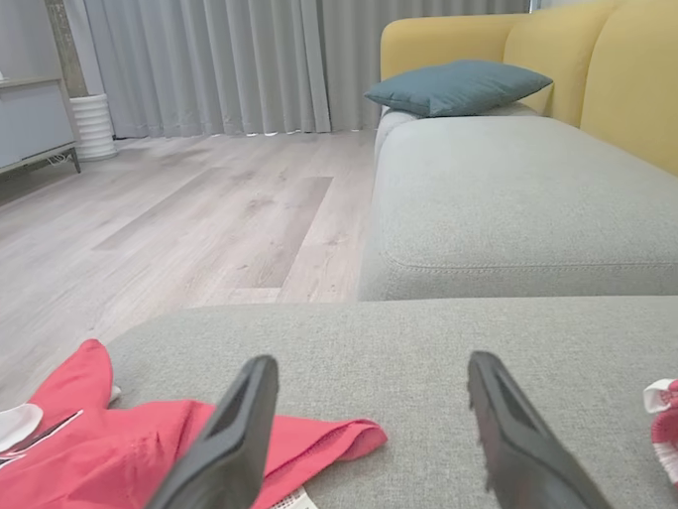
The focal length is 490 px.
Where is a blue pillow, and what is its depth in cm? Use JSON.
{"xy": [460, 88], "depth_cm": 154.8}
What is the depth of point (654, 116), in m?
1.027
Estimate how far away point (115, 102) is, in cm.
353.5
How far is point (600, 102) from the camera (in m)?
1.326
